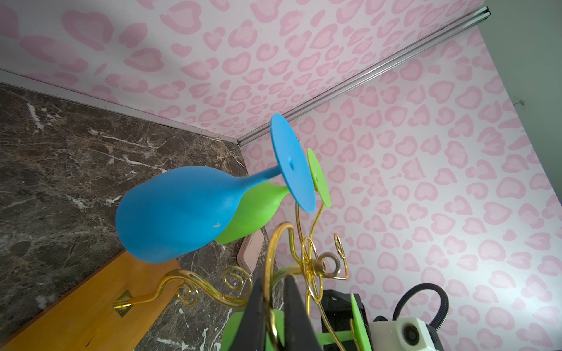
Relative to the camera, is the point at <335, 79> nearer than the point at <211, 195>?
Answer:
No
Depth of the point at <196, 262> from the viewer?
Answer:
About 0.469 m
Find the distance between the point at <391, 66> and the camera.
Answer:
About 0.721 m
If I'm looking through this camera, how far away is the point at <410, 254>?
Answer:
About 0.738 m
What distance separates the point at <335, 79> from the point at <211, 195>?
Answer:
About 0.718 m
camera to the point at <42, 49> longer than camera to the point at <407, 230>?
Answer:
No
